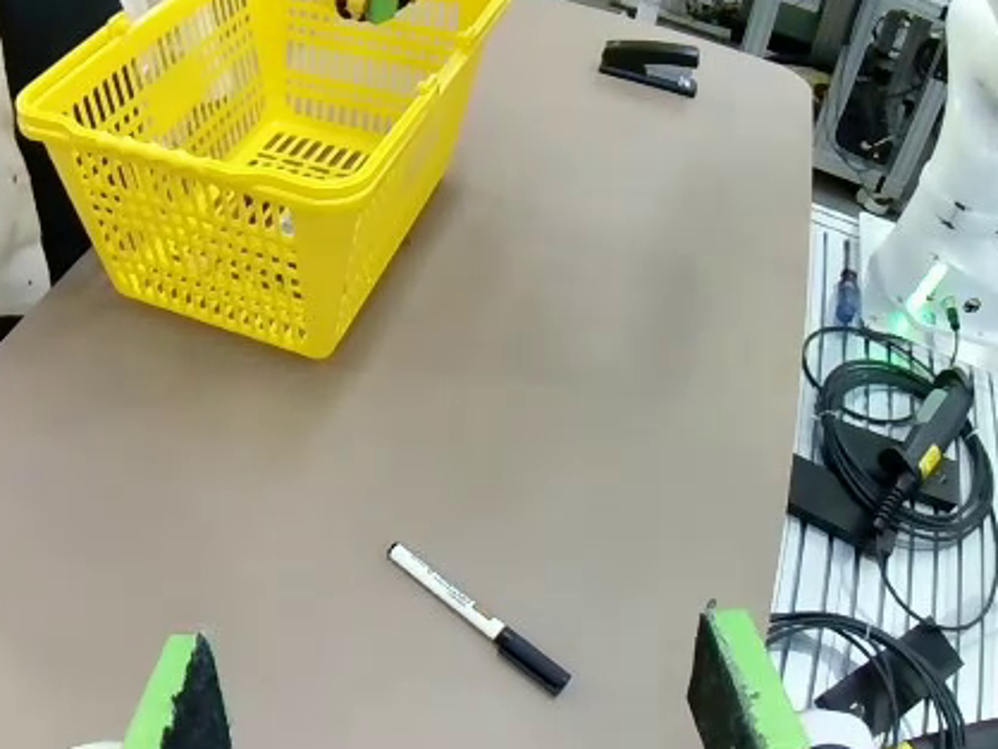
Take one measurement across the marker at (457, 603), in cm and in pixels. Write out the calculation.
Actual size ≈ 13.6 cm
Endpoints: (390, 550), (563, 686)
Apparent size = √((563 - 390)² + (686 - 550)²) = 220 px
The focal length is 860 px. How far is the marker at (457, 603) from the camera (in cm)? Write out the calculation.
Distance from the camera = focal length × actual size / apparent size = 860 × 13.6 / 220 = 53.2 cm
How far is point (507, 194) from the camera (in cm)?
78.8
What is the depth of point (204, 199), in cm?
51.3
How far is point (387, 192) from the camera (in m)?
0.57
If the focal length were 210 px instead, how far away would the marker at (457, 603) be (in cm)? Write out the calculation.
Distance from the camera = focal length × actual size / apparent size = 210 × 13.6 / 220 = 13.0 cm
